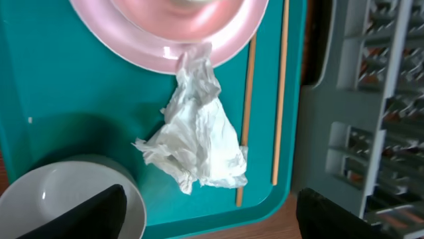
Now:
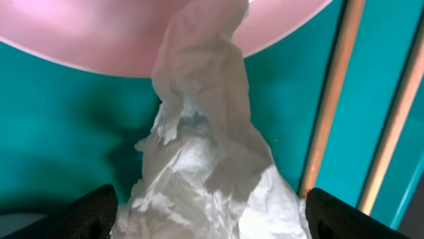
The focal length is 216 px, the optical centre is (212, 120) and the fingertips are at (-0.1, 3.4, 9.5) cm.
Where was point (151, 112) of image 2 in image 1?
[165, 94]
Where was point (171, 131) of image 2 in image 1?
[181, 99]
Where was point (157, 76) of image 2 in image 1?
[179, 73]
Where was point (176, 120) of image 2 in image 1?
[183, 95]
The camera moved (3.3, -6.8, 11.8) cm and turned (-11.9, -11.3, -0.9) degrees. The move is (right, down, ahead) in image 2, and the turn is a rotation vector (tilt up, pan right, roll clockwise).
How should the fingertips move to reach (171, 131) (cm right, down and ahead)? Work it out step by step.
Match in image 1: (181, 99)
Lens distortion: small
Corrected for the turn = (181, 99) rotated by (11.9, 11.3, 0.9) degrees = (224, 52)
Parallax in y = 52 - 131 = -79 px
Pixels from centre = 52 - 120 = -68 px
Depth = (focal length · move down - pixels from centre · move ahead) / parallax = (216 · (-6.8) - (-68) · 11.8) / (-79) = (-1468.8 - (-802.4)) / (-79) = -666.4 / (-79) = 8.4 cm
Right of the camera = (x - centre x) · depth / focal length = (171 - 212) · 8.4 / 216 = -1.6 cm
Down from the camera = (y - centre y) · depth / focal length = (131 - 120) · 8.4 / 216 = 0.4 cm
Offset = (right, down, depth) - fingertips = (-1.6, 0.4, 8.4) - (-0.1, 3.4, 9.5) = (-1.5, -3.0, -1.1) cm
Between the fingers? no
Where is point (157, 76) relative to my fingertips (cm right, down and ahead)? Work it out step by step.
Match in image 1: (179, 73)
Lens distortion: small
Corrected for the turn = (179, 73) rotated by (11.9, 11.3, 0.9) degrees = (222, 23)
Parallax in x = 222 - 157 = 65 px
Pixels from centre = 222 - 212 = 10 px
Depth = (focal length · move right - pixels from centre · move ahead) / parallax = (216 · 3.3 - 10 · 11.8) / 65 = (712.8 - 118) / 65 = 594.8 / 65 = 9.2 cm
Right of the camera = (x - centre x) · depth / focal length = (157 - 212) · 9.2 / 216 = -2.3 cm
Down from the camera = (y - centre y) · depth / focal length = (76 - 120) · 9.2 / 216 = -1.9 cm
Offset = (right, down, depth) - fingertips = (-2.3, -1.9, 9.2) - (-0.1, 3.4, 9.5) = (-2.2, -5.3, -0.3) cm
Between the fingers? no
